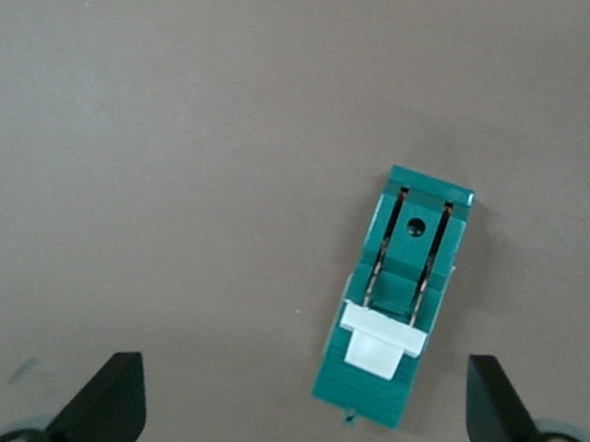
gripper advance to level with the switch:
3 inches
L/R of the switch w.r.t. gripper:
right
